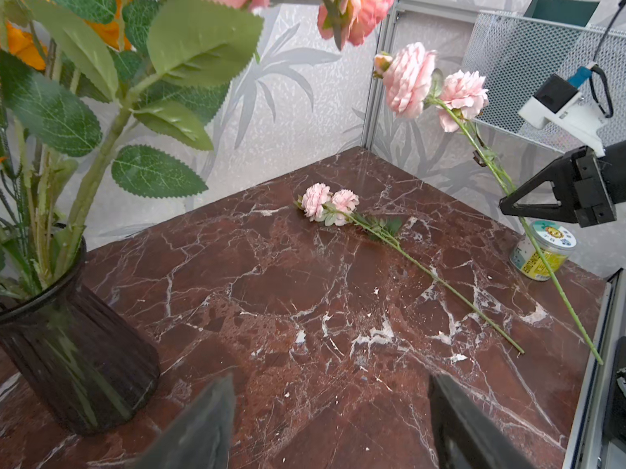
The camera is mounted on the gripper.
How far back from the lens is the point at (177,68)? roughly 13.6 cm
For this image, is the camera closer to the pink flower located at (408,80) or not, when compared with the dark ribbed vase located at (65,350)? no
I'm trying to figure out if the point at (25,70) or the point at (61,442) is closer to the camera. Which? the point at (25,70)
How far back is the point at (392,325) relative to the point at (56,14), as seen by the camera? roughly 31.1 cm
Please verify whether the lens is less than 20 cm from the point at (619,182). no
